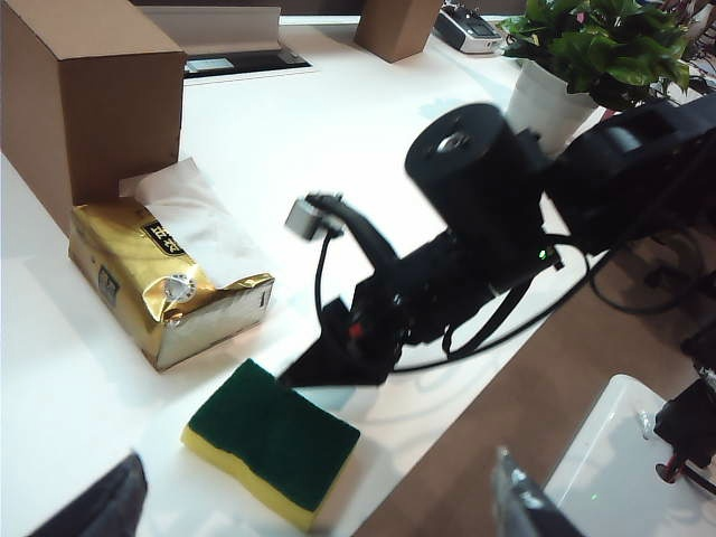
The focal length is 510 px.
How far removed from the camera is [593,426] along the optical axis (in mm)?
497

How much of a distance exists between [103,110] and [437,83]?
0.784 meters

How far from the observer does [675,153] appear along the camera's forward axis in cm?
26.7

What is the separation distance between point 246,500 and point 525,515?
299mm

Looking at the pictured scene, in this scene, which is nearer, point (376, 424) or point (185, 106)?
point (376, 424)

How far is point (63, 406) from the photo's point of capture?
0.341 meters

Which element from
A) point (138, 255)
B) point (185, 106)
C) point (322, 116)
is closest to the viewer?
point (138, 255)

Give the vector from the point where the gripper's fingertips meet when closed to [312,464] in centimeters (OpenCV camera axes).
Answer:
(-2.7, 9.2, 24.4)

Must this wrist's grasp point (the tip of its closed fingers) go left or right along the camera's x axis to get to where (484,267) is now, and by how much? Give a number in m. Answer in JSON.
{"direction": "right", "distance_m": 0.081}

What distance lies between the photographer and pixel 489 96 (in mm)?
1071

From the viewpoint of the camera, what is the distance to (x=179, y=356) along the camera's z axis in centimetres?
38.5

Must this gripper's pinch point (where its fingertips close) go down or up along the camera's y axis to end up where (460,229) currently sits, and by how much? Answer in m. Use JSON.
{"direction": "up", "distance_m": 0.061}

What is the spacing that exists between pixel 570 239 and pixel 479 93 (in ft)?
2.807

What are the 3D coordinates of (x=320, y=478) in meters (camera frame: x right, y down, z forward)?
(-0.031, 0.136, 0.333)

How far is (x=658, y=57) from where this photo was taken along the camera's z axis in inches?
29.55

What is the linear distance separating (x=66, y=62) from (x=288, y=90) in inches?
19.20

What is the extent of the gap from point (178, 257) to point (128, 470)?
1.027ft

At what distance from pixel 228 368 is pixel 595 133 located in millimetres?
306

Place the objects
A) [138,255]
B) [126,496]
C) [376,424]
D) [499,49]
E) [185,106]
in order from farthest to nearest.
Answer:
[499,49]
[185,106]
[376,424]
[138,255]
[126,496]

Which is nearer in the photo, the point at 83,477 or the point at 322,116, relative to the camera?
the point at 83,477

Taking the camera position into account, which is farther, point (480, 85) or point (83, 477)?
point (480, 85)

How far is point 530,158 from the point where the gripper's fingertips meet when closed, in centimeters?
22.0

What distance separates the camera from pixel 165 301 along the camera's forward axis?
360 mm

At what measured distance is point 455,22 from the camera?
1.210 metres

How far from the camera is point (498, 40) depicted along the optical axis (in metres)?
1.269

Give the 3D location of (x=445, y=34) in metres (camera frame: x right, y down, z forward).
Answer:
(0.188, -0.568, 1.228)

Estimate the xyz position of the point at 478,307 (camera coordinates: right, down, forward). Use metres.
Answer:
(0.070, 0.024, 0.323)
